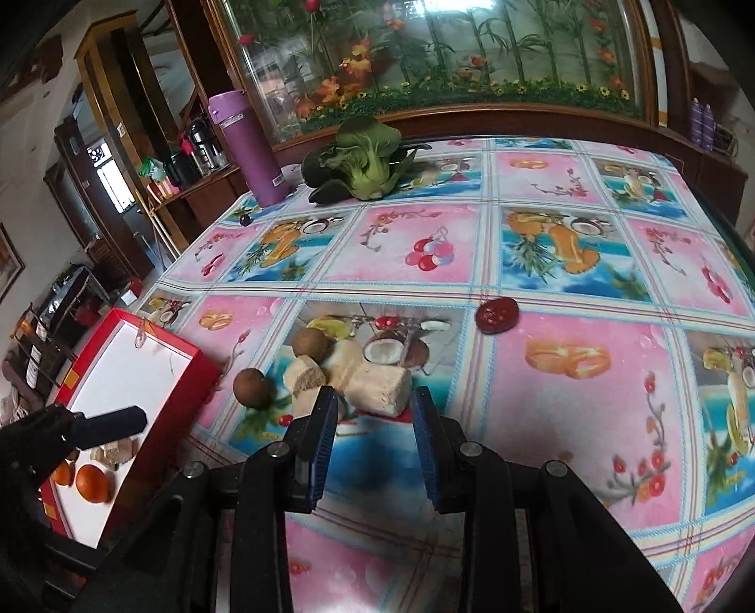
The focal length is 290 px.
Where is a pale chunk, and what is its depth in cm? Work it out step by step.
Pixel: (376, 388)
Endpoints: (373, 413), (383, 365)
Span in the image = sqrt((383 - 373)**2 + (413 - 365)**2) = 49 px
Physical span ~ 2.4 cm
Depth = focal length * physical span / span in the image = 290 * 2.4 / 49 = 14.2 cm
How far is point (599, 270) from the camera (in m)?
0.169
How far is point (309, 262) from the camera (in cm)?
27.2
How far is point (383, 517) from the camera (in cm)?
11.1
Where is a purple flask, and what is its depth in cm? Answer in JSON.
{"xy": [231, 111], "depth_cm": 32.1}
